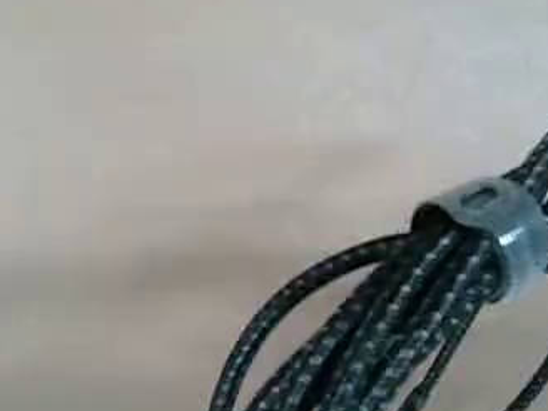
Prompt: What is the distance between the surface at [301, 126] and the grey clip @ [490, 221], measured point to point? Reply in plain English. (Use "can't see it" if it's out of view.)
Response: A straight line from the surface at [301, 126] to the grey clip @ [490, 221] would be 20.1 cm long.

Prompt: So how far away from us is the surface at [348, 45] in this picture? Reply in plain English.
Response: The depth at the surface at [348, 45] is 31.6 cm.

